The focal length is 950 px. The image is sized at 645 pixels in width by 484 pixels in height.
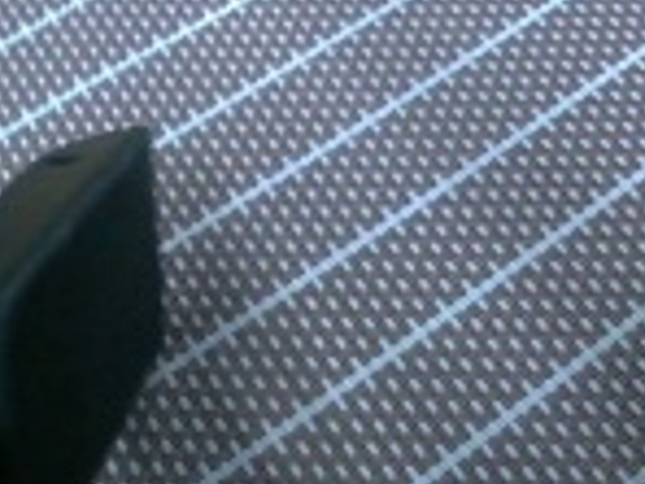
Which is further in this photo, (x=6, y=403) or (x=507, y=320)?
(x=507, y=320)

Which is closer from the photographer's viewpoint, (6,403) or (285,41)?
(6,403)

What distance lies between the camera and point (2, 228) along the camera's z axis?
7.6cm

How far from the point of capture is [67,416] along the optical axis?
7.6cm

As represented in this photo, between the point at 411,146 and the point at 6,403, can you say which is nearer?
the point at 6,403

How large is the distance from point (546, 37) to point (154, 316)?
6.0 centimetres

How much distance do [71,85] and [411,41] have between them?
0.144ft

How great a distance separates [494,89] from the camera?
11.6cm

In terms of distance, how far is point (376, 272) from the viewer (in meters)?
0.11

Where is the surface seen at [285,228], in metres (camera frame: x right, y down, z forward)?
(-0.004, -0.002, 0.111)

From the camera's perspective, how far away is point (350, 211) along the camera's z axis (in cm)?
11.2

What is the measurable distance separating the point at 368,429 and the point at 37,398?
0.133 feet

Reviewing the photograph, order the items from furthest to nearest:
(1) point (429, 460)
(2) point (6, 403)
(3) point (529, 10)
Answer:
1. (3) point (529, 10)
2. (1) point (429, 460)
3. (2) point (6, 403)

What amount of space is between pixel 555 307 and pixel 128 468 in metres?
0.05

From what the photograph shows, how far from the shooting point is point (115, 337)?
84mm

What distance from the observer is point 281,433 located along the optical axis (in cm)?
10.2

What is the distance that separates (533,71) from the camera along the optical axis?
0.12 meters

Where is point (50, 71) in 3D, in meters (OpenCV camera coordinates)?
(-0.035, -0.022, 0.124)

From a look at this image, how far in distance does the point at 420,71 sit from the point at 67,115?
0.147ft

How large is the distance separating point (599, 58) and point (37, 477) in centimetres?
8.2

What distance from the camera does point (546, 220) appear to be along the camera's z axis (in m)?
0.11

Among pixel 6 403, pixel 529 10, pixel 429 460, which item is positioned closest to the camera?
pixel 6 403

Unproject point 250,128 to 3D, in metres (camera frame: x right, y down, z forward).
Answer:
(-0.009, -0.014, 0.117)
